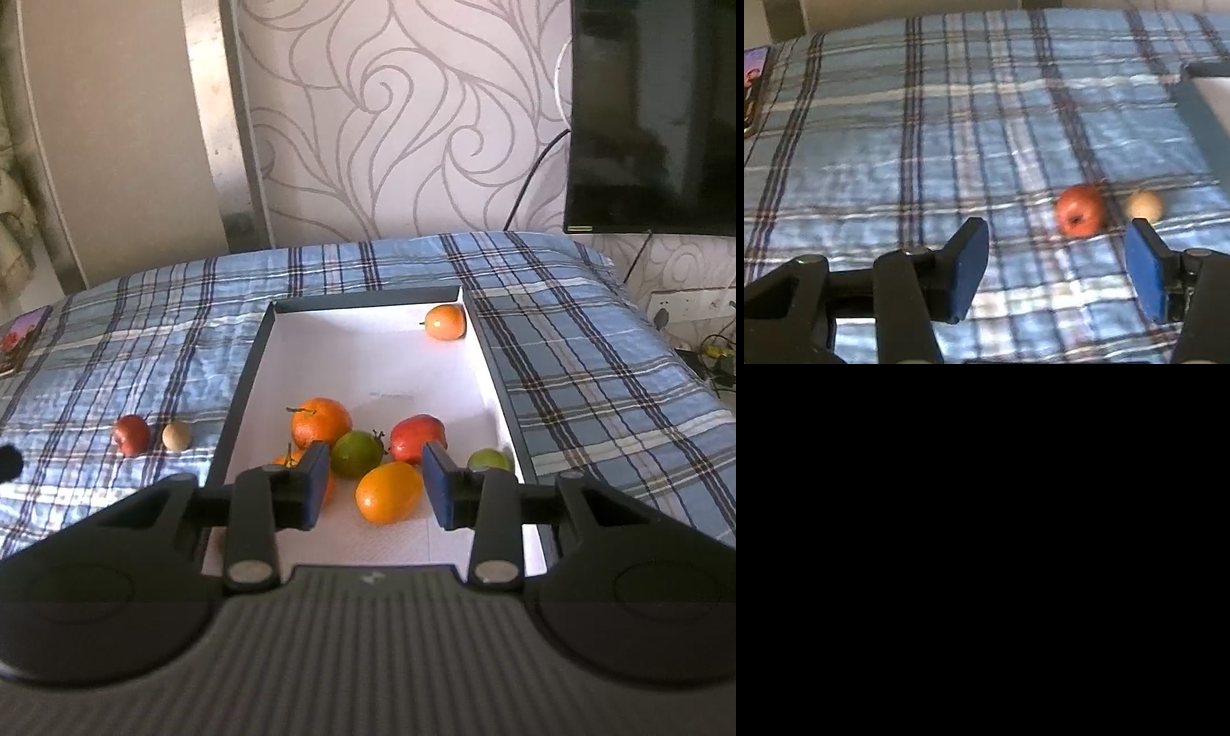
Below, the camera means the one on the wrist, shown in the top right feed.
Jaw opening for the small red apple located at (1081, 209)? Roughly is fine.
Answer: About 3 cm
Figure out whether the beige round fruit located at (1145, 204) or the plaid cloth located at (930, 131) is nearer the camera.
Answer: The beige round fruit
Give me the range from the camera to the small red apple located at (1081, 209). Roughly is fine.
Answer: About 28 cm
